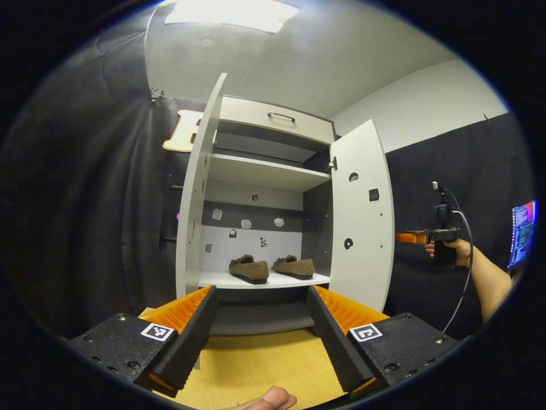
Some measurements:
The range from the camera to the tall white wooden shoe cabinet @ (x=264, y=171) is 0.68 m.
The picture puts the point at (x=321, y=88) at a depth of 1.52 m.
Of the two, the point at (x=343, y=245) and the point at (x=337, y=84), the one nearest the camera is the point at (x=343, y=245).
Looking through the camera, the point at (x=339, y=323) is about 0.08 m away.
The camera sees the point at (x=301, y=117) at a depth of 0.70 m.
